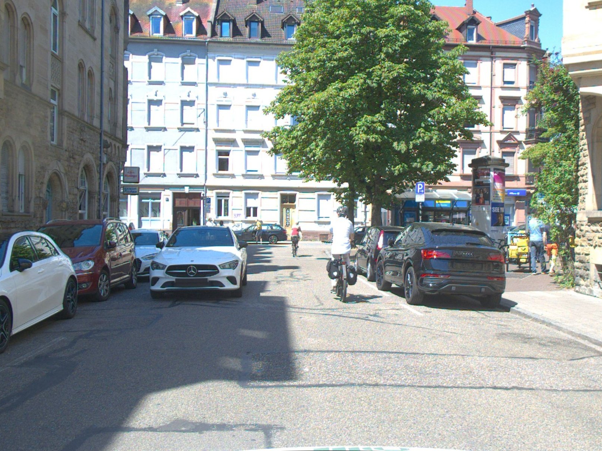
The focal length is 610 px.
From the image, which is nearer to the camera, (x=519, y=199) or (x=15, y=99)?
(x=15, y=99)

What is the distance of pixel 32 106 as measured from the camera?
2017cm

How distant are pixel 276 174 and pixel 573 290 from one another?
125ft

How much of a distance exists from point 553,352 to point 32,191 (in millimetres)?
17615

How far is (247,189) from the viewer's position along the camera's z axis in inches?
1985

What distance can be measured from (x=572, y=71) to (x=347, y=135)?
10.8m

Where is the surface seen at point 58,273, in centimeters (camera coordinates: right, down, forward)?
(-369, 70, 944)

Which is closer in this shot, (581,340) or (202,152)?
(581,340)

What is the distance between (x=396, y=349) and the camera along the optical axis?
739 centimetres

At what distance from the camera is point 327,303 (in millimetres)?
11667

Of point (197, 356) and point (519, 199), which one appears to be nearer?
point (197, 356)

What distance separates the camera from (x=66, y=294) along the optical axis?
9.80 metres

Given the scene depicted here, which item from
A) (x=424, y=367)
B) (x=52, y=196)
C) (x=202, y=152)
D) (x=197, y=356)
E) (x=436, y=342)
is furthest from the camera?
(x=202, y=152)

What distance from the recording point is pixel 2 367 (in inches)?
268

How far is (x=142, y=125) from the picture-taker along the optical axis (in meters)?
50.1

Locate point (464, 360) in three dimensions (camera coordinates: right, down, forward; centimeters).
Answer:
(189, 149, 693)

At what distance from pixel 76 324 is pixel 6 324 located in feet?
6.30

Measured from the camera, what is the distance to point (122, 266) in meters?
13.4

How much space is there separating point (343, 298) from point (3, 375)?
6.83 metres

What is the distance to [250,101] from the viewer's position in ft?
165

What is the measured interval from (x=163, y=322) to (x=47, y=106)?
14719 mm

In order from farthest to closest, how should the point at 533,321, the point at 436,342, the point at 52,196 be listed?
the point at 52,196, the point at 533,321, the point at 436,342

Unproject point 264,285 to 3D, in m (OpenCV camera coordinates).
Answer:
(-0.91, 1.44, 15.25)
